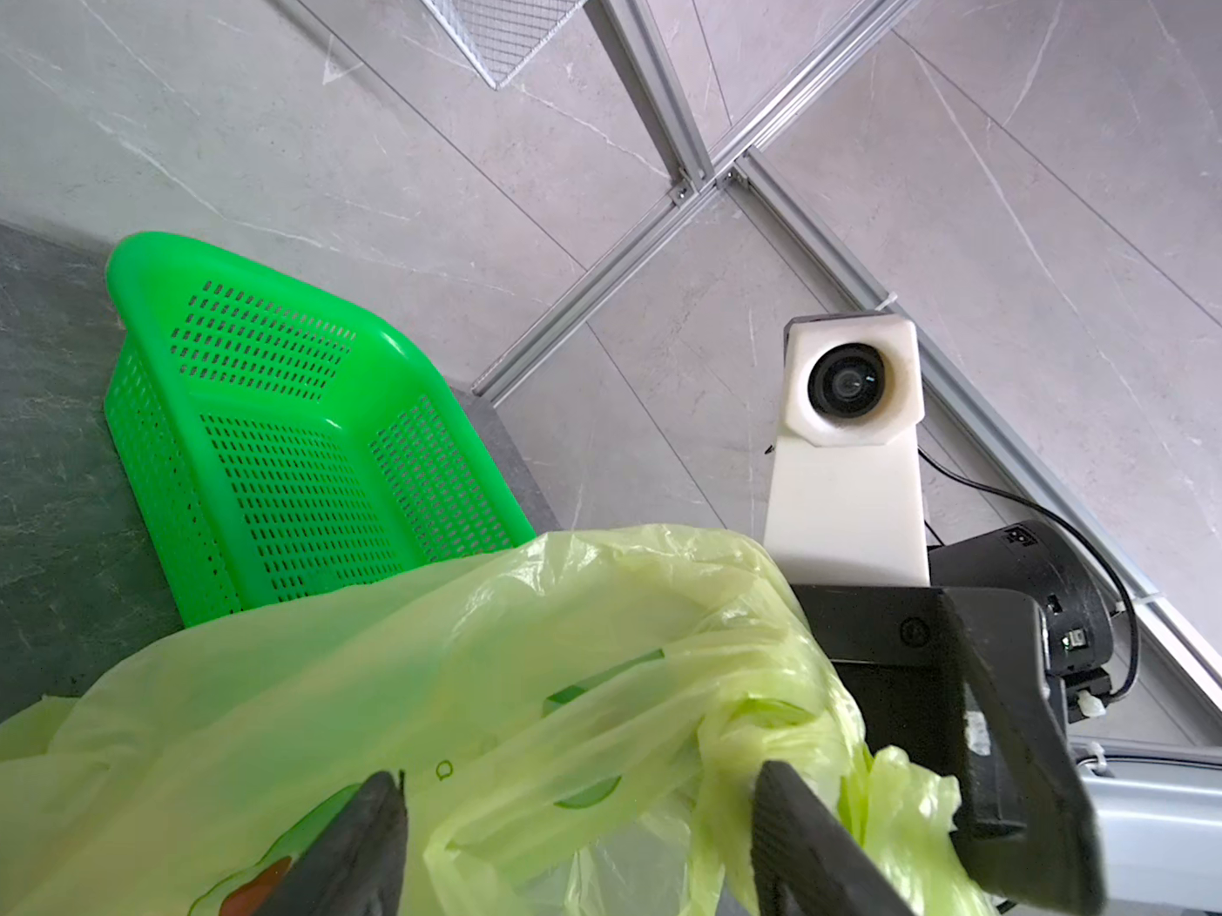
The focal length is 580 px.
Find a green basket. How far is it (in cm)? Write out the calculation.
Location: (311, 468)
Edge pixels: (115, 442), (431, 364)
Apparent size = √((431 − 115)² + (442 − 364)²) = 325 px
Real size ≈ 24.7 cm
Distance from the camera = focal length × real size ÷ apparent size = 580 × 24.7 ÷ 325 = 44.1 cm
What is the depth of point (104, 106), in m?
0.382
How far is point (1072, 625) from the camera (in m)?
0.214
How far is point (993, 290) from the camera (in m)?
0.663
